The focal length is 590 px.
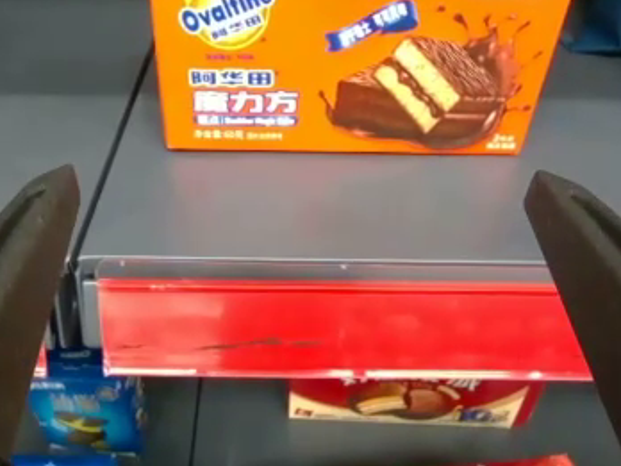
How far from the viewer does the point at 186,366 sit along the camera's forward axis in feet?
0.83

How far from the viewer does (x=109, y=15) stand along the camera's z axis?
0.44 meters

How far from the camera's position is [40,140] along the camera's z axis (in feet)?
1.00

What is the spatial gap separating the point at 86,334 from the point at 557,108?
0.29 m

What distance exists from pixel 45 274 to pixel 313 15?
0.667 feet

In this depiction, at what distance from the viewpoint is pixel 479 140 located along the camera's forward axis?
1.018 feet

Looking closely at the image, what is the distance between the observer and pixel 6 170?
0.931ft

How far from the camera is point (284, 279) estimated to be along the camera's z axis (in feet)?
0.82

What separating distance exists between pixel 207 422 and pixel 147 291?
1.574ft

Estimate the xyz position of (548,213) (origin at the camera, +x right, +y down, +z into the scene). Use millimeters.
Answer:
(47, -4, 120)

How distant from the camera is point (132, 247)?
9.77 inches

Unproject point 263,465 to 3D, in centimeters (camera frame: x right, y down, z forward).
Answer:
(-5.3, 25.3, 64.7)

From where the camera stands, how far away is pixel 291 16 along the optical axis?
26.6 centimetres

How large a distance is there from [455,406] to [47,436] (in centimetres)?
44.3

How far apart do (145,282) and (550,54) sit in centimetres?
21.4

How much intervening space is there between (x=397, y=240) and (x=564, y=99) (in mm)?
180

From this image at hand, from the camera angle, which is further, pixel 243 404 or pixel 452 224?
pixel 243 404

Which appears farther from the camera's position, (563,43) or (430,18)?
(563,43)

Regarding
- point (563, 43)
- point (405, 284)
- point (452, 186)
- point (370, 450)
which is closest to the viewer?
point (405, 284)

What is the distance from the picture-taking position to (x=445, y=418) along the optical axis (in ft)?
2.26

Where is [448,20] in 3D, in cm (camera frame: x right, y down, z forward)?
(6.3, -9.8, 26.8)

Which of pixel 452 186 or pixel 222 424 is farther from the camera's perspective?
pixel 222 424

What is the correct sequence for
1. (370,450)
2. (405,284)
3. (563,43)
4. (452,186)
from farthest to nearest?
(370,450)
(563,43)
(452,186)
(405,284)
